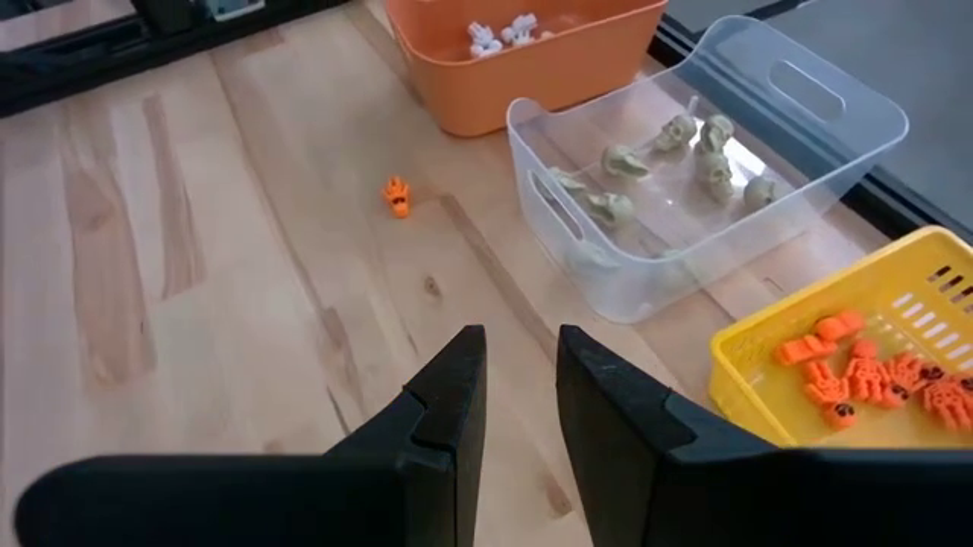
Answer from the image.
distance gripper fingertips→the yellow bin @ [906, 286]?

28.2 cm

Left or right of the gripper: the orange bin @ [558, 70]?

right

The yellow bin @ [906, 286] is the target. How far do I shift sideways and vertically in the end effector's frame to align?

right by 22.7 cm, down by 4.8 cm

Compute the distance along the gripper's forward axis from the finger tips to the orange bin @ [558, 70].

29.3 cm

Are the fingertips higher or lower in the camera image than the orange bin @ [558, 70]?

lower

